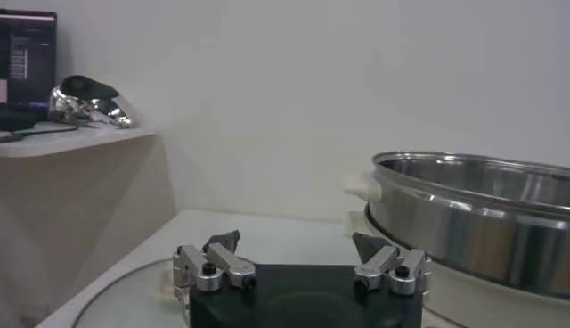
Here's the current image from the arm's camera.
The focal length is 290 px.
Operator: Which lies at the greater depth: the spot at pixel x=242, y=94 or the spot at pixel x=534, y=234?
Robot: The spot at pixel x=242, y=94
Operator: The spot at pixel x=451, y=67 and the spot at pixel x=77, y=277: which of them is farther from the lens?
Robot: The spot at pixel x=77, y=277
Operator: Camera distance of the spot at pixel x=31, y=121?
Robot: About 23.6in
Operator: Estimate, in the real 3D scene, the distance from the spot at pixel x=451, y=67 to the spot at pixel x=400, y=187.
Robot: About 19.4in
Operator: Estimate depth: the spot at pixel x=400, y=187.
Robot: About 12.3in
